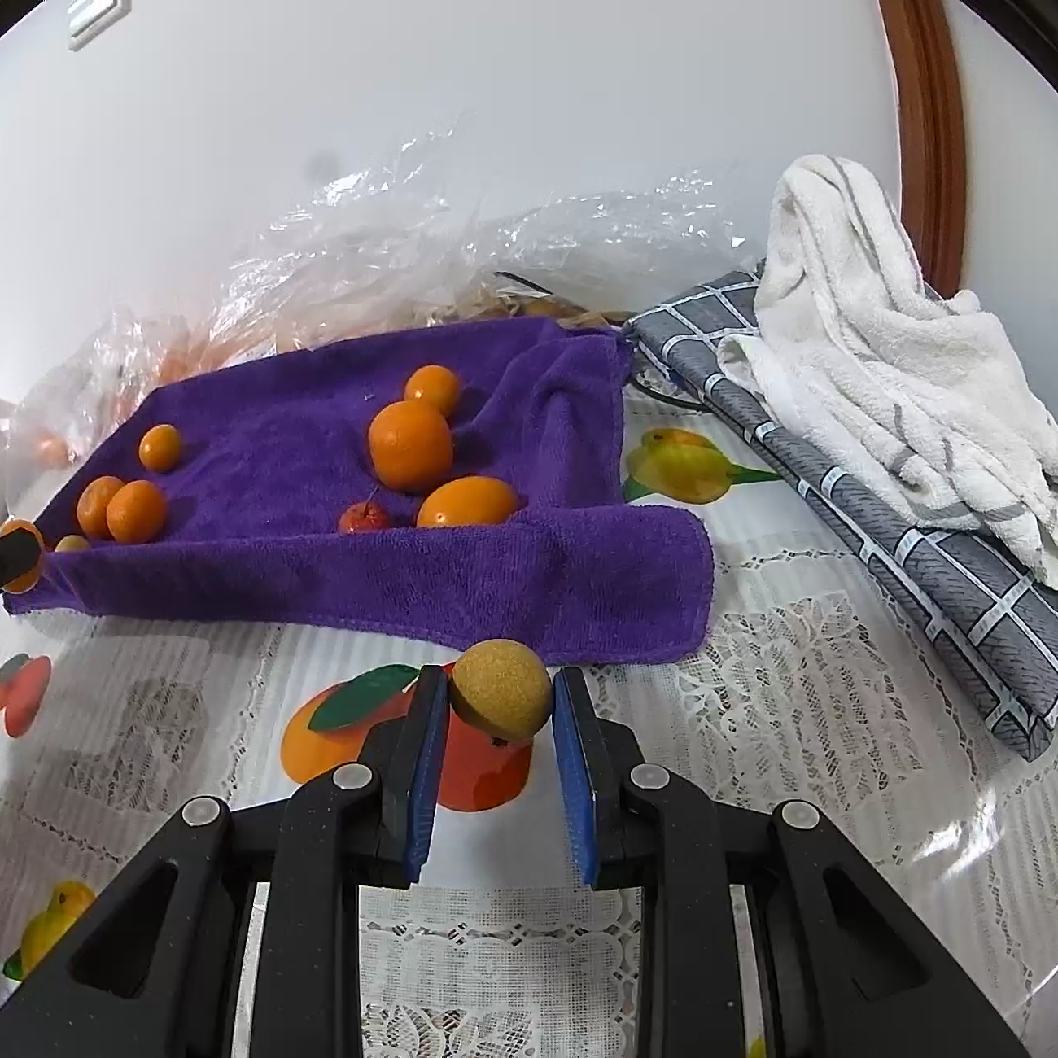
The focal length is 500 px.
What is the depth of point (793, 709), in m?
0.13
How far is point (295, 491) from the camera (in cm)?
24.4
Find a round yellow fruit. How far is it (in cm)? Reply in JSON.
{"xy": [501, 692], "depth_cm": 11.2}
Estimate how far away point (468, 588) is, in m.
0.16
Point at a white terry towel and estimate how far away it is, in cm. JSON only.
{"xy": [904, 383], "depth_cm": 15.0}
